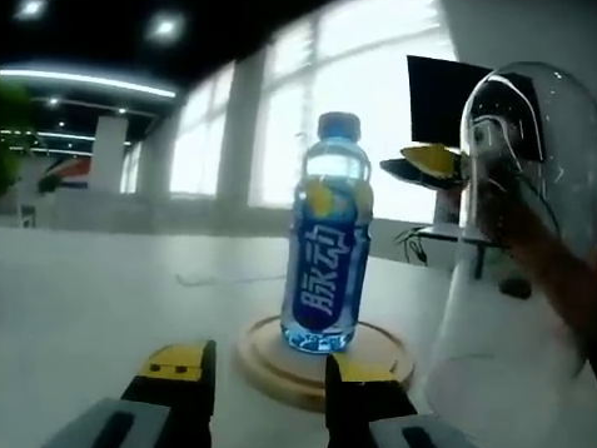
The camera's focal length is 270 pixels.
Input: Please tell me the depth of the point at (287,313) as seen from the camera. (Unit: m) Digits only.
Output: 0.224
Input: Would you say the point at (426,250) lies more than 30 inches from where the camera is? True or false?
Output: true
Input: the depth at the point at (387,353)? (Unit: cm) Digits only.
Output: 21.9
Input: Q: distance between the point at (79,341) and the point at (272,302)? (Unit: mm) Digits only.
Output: 290
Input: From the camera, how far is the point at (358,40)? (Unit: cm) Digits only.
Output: 151.1
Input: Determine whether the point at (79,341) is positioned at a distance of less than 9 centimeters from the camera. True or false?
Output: false
